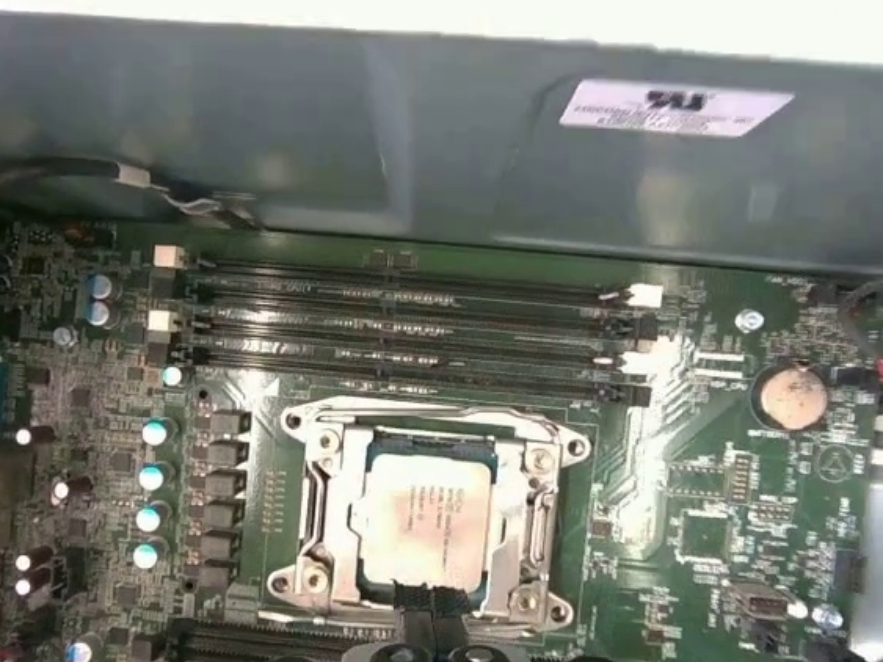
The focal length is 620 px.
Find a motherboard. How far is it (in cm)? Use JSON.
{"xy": [270, 429], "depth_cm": 21.3}
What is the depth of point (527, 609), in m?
0.204
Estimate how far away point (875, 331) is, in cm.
20.2
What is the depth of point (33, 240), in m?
0.216
